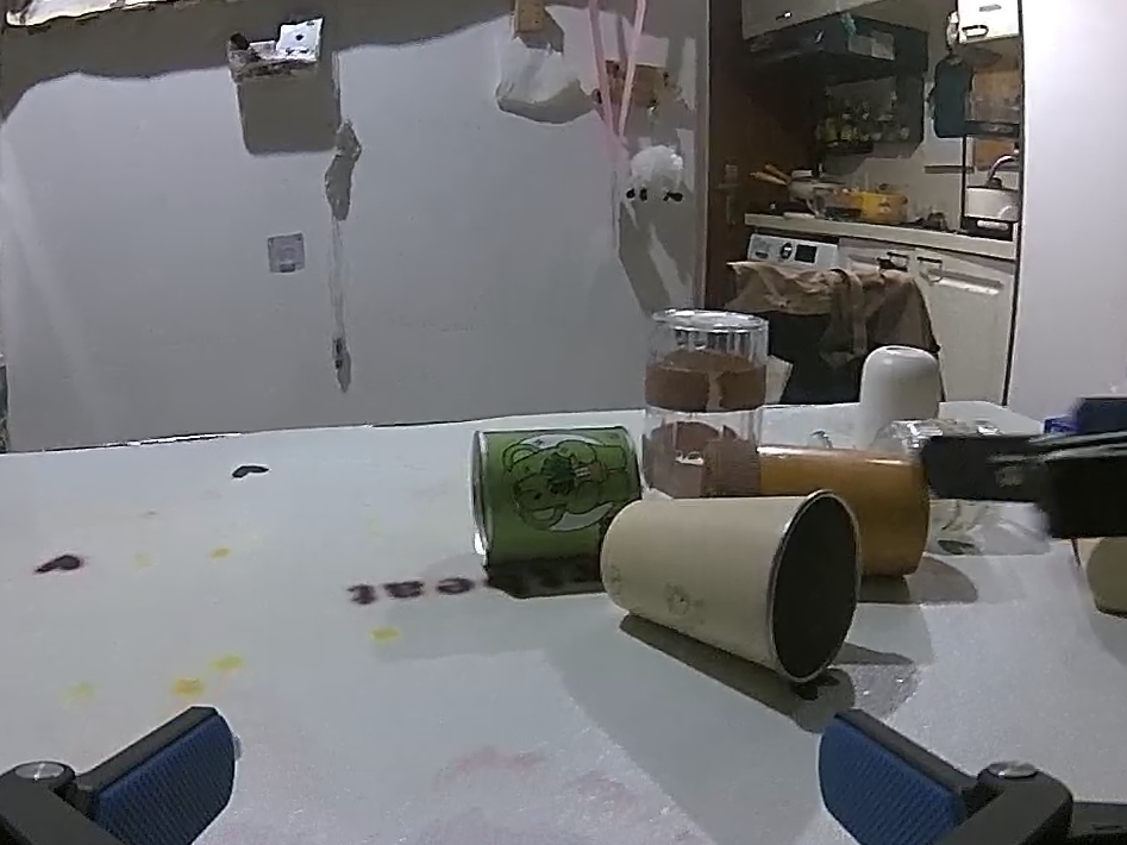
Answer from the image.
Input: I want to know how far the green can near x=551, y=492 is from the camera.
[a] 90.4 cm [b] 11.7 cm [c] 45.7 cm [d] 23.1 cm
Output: c
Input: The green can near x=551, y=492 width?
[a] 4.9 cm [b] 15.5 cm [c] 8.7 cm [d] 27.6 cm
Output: c
